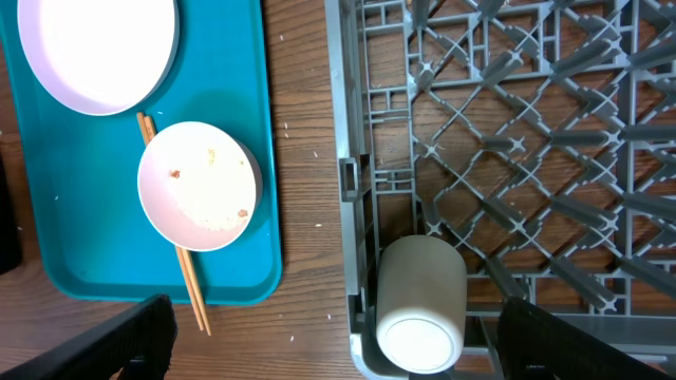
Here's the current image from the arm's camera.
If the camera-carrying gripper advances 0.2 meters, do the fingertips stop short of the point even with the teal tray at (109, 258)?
yes
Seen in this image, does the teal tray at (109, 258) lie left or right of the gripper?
left
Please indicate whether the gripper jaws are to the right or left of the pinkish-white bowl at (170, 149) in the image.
right
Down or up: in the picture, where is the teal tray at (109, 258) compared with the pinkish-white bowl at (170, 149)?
down
